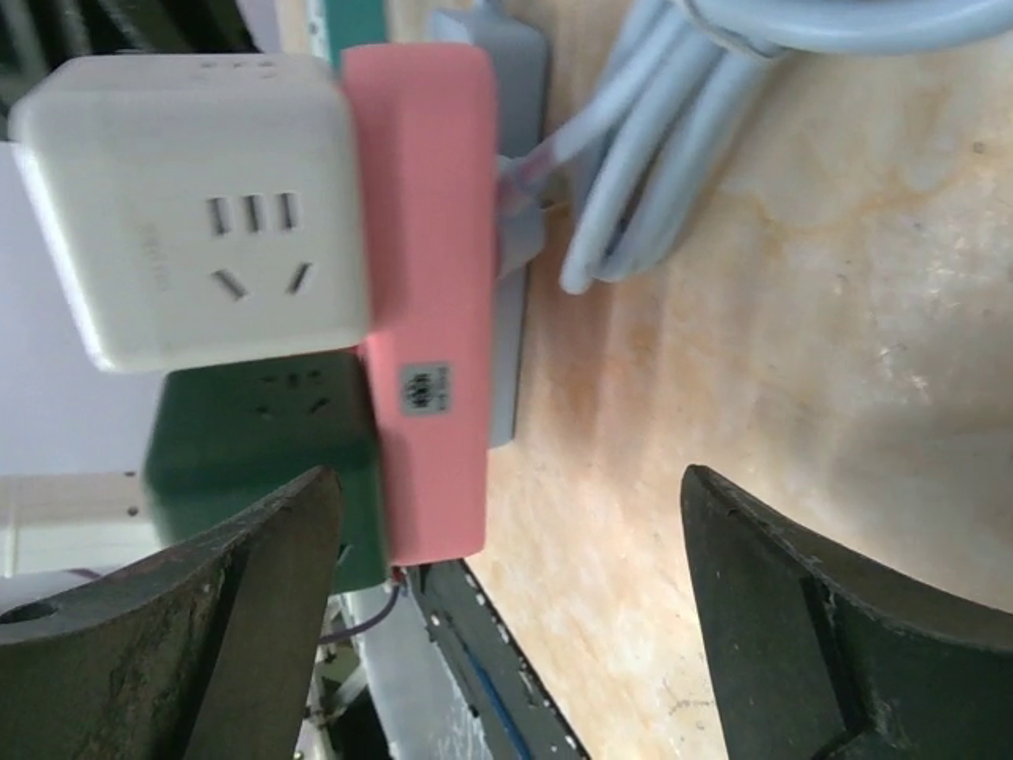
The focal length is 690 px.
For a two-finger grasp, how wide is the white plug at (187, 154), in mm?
56mm.

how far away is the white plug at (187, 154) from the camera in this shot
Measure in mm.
120mm.

